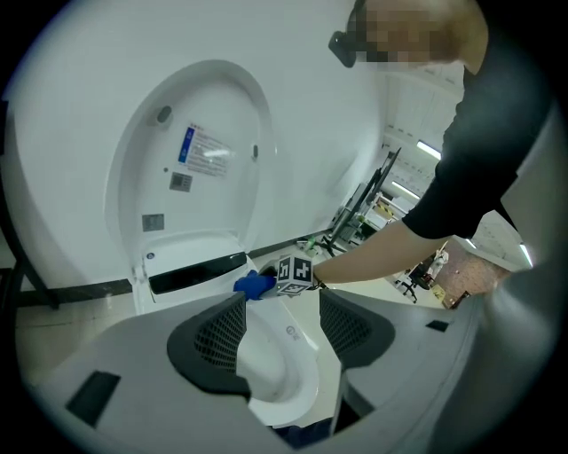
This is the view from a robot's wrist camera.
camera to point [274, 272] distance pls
0.366 metres.
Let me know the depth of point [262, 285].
0.354 metres.
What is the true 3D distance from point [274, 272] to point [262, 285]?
0.051 metres.
